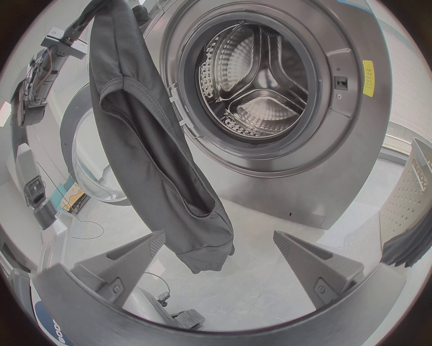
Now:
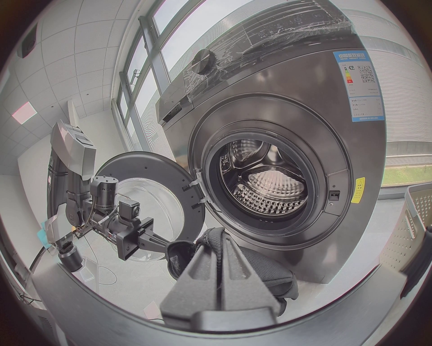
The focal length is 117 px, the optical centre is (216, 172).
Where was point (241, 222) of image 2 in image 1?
[227, 144]
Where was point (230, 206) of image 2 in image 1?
[213, 128]
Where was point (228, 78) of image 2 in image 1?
out of view
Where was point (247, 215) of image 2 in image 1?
[235, 138]
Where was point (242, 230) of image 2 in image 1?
[229, 155]
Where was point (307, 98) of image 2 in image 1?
out of view
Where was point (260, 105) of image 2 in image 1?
out of view
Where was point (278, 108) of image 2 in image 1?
out of view
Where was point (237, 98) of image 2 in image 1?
out of view
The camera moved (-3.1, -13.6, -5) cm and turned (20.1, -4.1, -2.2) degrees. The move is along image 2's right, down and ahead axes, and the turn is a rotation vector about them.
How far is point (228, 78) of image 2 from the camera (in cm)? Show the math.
Same point in image 1: out of view, so can't triangulate
Estimated depth ≈ 18.9 cm
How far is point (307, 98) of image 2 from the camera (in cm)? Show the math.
Same point in image 1: out of view, so can't triangulate
Estimated depth ≈ 13.4 cm
